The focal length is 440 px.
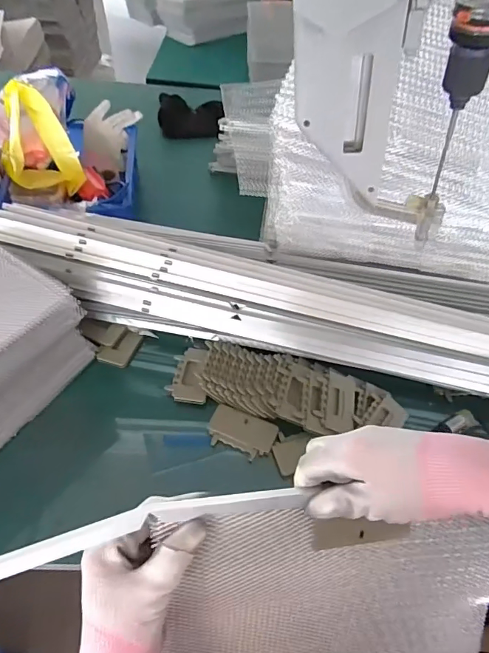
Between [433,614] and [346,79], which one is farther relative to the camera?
[433,614]

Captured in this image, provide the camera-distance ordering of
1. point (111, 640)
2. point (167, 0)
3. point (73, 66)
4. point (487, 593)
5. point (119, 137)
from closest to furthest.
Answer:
point (111, 640)
point (487, 593)
point (119, 137)
point (167, 0)
point (73, 66)

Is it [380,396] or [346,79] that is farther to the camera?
[380,396]

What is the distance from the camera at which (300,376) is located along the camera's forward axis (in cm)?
58.3

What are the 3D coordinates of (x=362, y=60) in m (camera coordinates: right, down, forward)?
(0.075, -0.168, 0.290)

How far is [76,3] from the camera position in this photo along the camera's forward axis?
86.85 inches

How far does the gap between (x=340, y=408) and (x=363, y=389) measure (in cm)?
4.8

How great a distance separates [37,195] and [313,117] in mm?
579

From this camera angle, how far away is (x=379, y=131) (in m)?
0.32

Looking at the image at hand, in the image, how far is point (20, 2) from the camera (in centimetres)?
195.1

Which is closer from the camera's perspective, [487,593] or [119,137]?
[487,593]

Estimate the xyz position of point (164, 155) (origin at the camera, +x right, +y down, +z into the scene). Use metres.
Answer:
(-0.185, -0.397, 1.079)

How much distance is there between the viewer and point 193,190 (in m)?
1.11

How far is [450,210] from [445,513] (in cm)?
36.8

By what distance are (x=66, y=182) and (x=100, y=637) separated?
67.8cm

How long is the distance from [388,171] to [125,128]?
617mm

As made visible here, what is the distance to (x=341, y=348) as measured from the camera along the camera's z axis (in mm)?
599

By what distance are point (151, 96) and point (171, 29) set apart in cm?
37.8

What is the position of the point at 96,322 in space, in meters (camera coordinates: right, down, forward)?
(-0.208, -0.004, 0.641)

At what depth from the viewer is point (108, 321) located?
642mm

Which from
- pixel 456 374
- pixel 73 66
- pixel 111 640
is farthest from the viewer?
pixel 73 66

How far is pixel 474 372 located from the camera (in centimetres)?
54.7

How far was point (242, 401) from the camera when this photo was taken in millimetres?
569
